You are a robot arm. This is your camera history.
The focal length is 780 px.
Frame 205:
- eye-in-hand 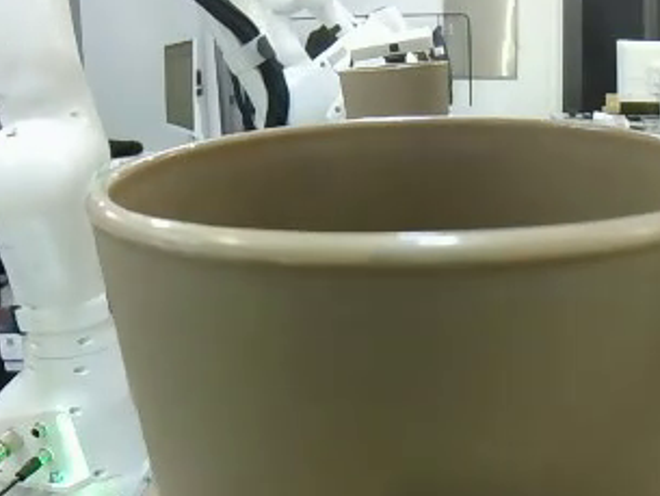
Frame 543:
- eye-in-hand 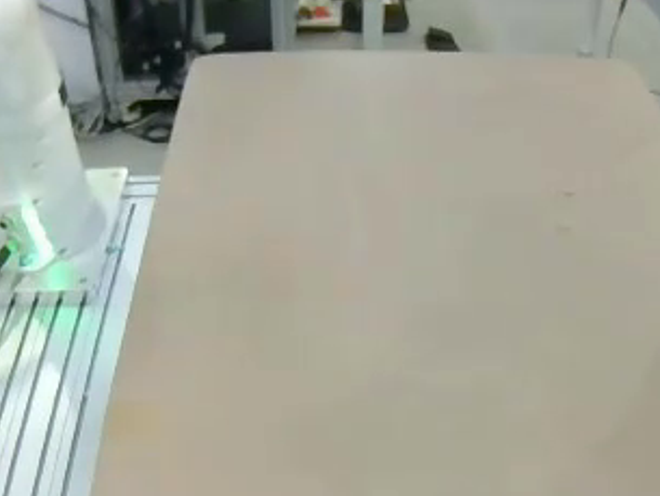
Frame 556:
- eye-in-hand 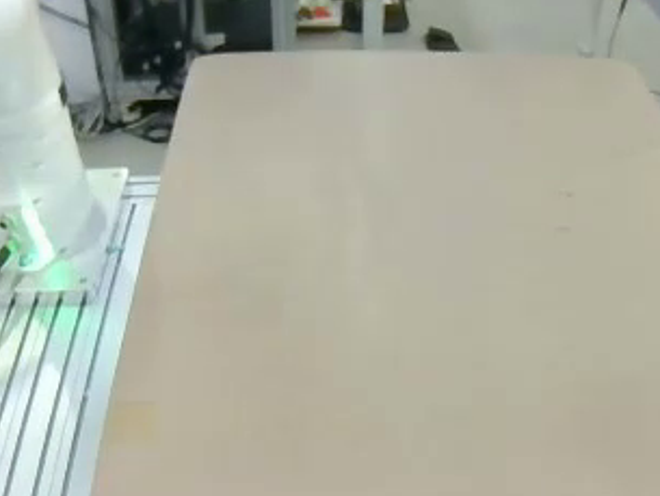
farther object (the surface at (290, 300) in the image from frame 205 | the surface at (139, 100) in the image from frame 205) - the surface at (139, 100) in the image from frame 205
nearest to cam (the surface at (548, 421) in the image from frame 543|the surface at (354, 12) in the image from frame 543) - the surface at (548, 421) in the image from frame 543
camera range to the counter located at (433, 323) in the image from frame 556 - 653 mm
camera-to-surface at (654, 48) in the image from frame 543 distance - 3223 mm
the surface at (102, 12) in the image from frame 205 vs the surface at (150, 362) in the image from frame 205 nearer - the surface at (150, 362) in the image from frame 205
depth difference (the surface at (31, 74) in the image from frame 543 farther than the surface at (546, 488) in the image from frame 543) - 232 mm
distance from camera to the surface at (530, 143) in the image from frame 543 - 858 mm
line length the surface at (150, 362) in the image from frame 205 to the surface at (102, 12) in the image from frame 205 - 6274 mm
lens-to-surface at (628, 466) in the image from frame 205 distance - 76 mm
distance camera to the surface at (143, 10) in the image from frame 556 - 2576 mm
